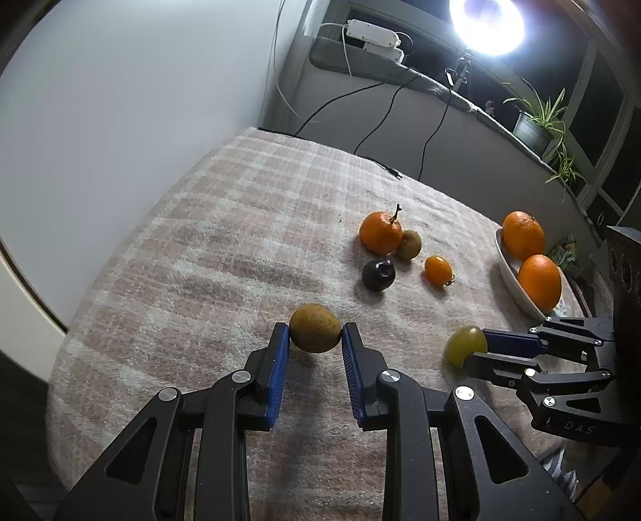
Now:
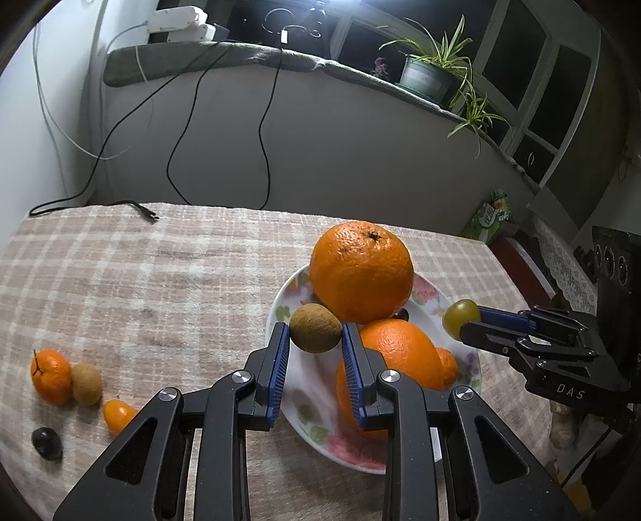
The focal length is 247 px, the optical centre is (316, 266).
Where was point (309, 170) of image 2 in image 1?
[448, 184]
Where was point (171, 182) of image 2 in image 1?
hidden
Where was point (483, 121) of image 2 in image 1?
[569, 176]
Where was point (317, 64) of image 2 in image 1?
[471, 109]
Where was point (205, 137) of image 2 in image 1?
[385, 136]
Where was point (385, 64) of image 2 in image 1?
[493, 108]
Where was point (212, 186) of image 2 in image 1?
hidden
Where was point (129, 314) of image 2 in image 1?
[416, 221]
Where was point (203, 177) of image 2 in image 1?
hidden
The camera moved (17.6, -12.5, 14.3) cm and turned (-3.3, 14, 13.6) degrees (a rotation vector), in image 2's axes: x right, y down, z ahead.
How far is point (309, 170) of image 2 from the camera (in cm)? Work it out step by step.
Same point in image 1: (448, 184)
Lens distortion: too large to triangulate
Estimated depth: about 53.1 cm
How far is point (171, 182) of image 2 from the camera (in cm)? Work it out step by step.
Same point in image 1: hidden, so can't triangulate
Estimated depth: about 44.3 cm
